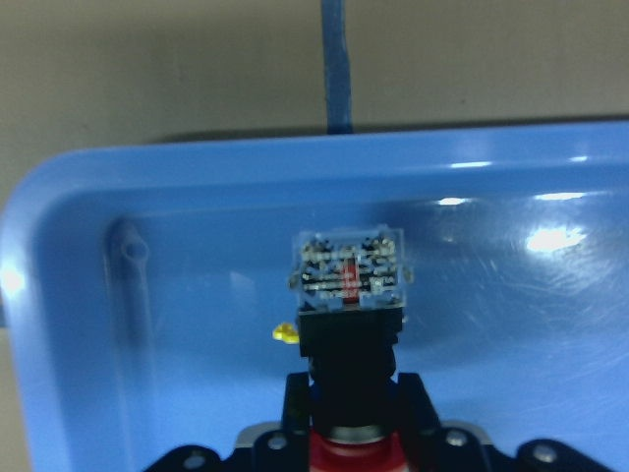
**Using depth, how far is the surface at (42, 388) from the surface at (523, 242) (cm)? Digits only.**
19.4

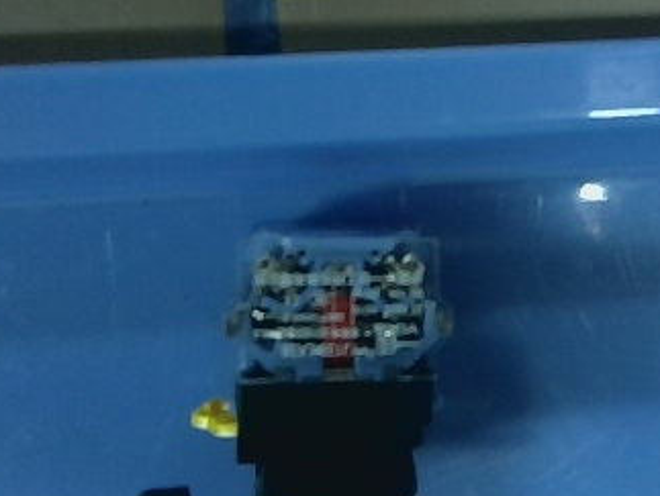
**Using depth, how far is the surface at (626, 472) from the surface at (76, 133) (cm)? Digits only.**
12.4

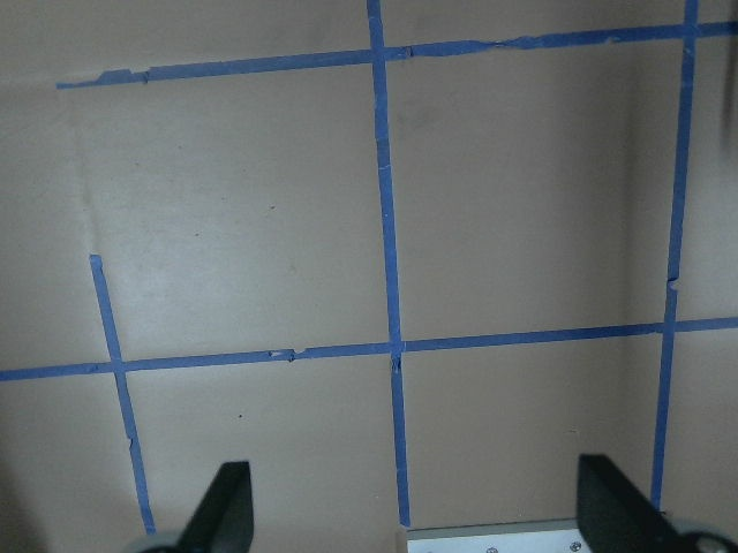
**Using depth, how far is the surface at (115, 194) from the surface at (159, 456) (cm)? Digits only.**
24.2

